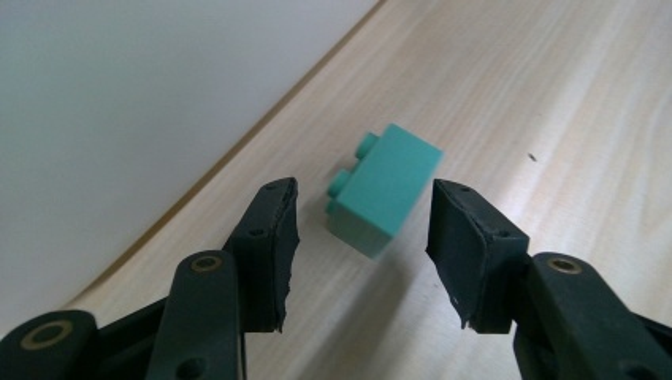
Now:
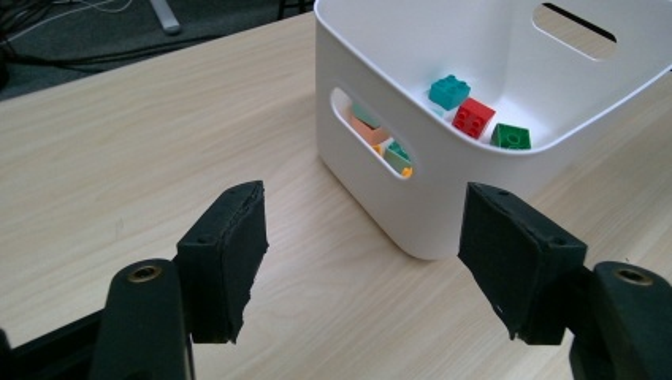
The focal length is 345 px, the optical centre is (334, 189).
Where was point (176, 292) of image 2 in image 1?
on the gripper
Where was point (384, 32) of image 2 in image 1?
out of view
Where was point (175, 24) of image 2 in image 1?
out of view
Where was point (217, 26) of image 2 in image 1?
out of view
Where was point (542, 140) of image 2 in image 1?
out of view
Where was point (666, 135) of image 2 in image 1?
out of view
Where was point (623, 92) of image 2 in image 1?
out of view
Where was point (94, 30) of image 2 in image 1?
out of view
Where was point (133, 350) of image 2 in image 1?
on the gripper
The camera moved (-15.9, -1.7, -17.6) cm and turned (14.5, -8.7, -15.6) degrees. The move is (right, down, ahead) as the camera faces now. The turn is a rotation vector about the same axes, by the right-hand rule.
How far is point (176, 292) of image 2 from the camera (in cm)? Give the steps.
Same point in image 1: it moves with the camera, so can't triangulate
Depth ≈ 6.1 cm
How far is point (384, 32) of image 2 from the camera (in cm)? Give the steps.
Same point in image 1: out of view, so can't triangulate
Depth ≈ 30.3 cm
